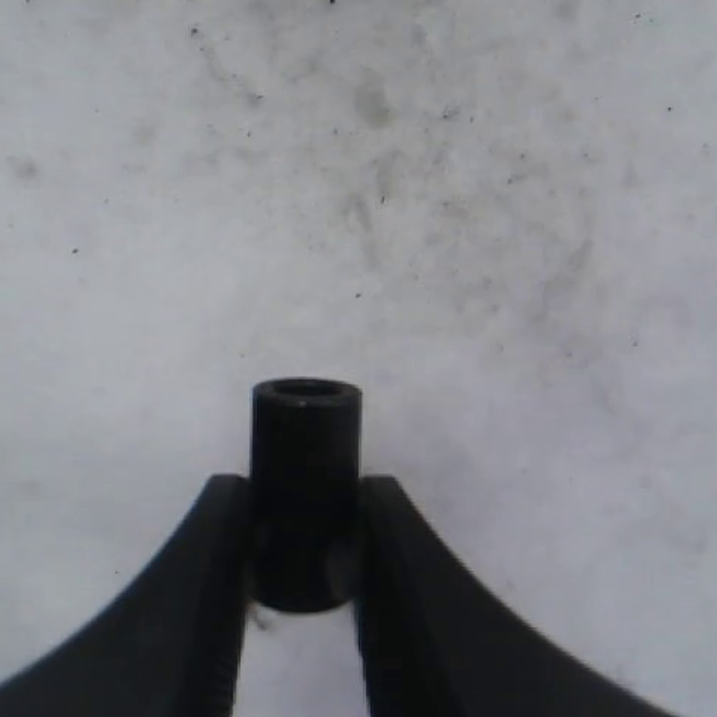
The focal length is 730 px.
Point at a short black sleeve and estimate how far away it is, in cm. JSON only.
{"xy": [306, 426], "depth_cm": 11.1}
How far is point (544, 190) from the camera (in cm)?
29.4
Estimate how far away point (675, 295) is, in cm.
30.2
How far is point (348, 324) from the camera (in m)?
0.289
